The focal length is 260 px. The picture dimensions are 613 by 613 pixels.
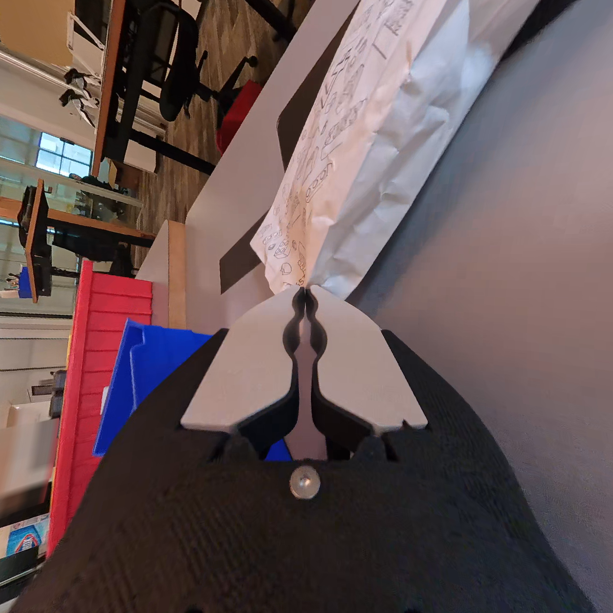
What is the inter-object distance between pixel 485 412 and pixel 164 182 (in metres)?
4.778

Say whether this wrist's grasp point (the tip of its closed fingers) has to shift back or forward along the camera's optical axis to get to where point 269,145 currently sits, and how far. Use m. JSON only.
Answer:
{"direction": "forward", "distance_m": 0.125}

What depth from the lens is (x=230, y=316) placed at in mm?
300

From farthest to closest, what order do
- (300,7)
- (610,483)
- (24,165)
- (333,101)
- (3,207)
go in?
(24,165) → (3,207) → (300,7) → (333,101) → (610,483)

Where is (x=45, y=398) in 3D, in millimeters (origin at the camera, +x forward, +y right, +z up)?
(3643, -3693, -1300)

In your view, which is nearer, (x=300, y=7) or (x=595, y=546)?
(x=595, y=546)

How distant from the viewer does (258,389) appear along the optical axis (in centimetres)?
7.3

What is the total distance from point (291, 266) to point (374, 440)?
0.371 ft

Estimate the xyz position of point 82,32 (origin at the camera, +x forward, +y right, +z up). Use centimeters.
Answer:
(128.0, -111.6, 136.4)

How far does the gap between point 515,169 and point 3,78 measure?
221.27 inches

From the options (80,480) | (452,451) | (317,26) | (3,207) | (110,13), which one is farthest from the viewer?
(3,207)

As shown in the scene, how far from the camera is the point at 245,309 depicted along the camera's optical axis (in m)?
0.275

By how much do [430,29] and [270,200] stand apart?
0.184 m

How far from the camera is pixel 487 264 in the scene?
0.385 ft

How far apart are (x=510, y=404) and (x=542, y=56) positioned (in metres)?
0.148

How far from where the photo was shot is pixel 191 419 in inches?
2.55

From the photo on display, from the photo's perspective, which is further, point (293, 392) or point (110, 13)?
point (110, 13)

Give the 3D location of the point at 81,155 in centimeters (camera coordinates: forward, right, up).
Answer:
(440.9, -385.1, 259.2)

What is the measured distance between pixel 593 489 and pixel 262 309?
0.134 m

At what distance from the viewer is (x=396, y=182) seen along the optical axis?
0.391 feet

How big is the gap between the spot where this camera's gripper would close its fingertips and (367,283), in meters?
0.045

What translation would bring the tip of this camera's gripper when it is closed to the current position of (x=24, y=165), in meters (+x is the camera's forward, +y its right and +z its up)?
(3.657, -4.169, 2.069)

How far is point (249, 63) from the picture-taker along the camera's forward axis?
1946mm

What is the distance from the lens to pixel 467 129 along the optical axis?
128mm

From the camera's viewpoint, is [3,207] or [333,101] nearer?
[333,101]

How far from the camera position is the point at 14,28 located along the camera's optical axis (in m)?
1.054

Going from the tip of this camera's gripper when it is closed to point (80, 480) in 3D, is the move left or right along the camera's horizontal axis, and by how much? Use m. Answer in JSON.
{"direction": "left", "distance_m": 0.304}
